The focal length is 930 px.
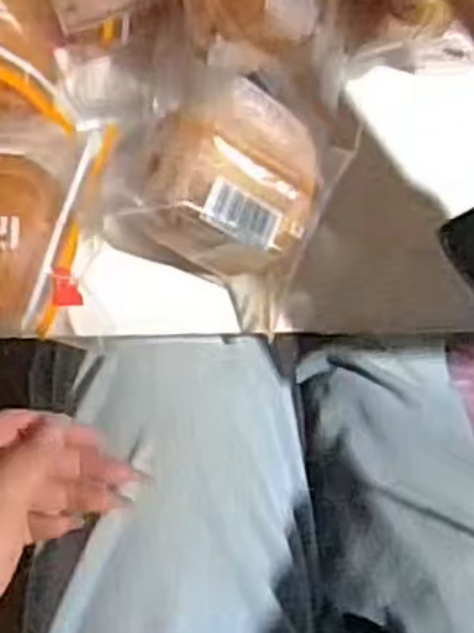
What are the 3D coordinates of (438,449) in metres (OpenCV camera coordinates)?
(0.124, 0.083, 0.574)

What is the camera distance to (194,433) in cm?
44.9

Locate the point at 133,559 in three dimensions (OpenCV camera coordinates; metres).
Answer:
(-0.049, 0.114, 0.431)

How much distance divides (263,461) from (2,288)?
0.155 m

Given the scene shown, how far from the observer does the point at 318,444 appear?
1.979 ft

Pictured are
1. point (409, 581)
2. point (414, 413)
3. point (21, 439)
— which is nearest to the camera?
point (21, 439)

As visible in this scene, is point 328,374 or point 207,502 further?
point 328,374

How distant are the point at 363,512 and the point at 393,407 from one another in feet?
0.249

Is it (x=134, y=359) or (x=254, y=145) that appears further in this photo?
(x=134, y=359)

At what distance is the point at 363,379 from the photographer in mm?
618

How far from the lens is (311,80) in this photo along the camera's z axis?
0.429 metres

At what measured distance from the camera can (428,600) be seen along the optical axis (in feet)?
1.642

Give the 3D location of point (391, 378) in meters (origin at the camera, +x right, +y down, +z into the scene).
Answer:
(0.102, 0.041, 0.619)

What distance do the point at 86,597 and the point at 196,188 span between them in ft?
0.649

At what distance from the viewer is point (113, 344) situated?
18.50 inches

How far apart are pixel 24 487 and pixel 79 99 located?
203 mm

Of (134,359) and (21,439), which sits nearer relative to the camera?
(21,439)

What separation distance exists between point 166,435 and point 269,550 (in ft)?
0.250

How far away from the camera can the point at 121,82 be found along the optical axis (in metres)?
0.468

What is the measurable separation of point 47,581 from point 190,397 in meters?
0.129

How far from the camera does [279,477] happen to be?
470mm

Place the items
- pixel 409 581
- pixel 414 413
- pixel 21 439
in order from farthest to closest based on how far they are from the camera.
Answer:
pixel 414 413
pixel 409 581
pixel 21 439

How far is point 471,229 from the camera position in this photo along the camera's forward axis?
35.3 cm
